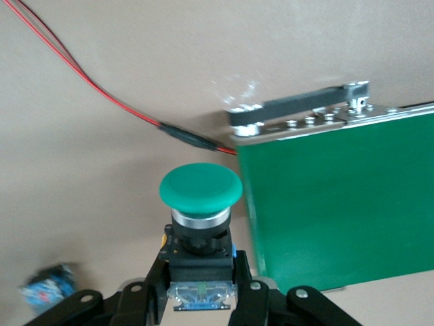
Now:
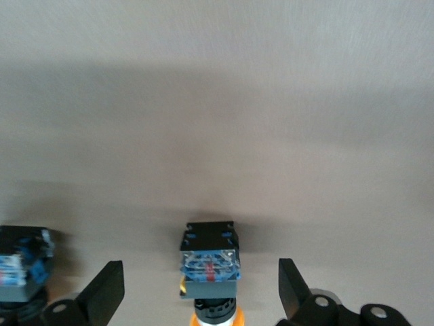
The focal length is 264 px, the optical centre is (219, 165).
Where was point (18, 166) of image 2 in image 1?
out of view
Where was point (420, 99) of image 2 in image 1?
[121, 173]
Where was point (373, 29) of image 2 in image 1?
[76, 150]
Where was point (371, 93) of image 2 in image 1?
[95, 177]
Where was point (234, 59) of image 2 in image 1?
[17, 181]
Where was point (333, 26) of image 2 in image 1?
[56, 154]
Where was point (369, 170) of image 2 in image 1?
[120, 214]
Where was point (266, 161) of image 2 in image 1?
[62, 225]
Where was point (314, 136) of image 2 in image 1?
[79, 205]
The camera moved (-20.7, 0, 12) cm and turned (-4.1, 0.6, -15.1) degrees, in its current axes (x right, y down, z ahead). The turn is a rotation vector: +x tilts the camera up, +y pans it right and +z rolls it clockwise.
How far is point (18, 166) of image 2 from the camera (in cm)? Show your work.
In image 1: out of view, so can't triangulate
Depth ≈ 16.3 cm
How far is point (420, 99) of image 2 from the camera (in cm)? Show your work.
In image 1: (121, 173)
Lens distortion: small
With the camera's turn undone = (121, 173) rotated by (4.1, -0.6, 15.1) degrees = (121, 128)
Disparity in x = 121 − 420 = -299 px
Pixels from centre = 121 − 219 = -98 px
Depth = (focal length × move right − pixels from centre × move ahead) / disparity = (264 × (-20.7) − (-98) × 12) / (-299) = (-5464.8 − (-1176)) / (-299) = -4288.8 / (-299) = 14.3 cm
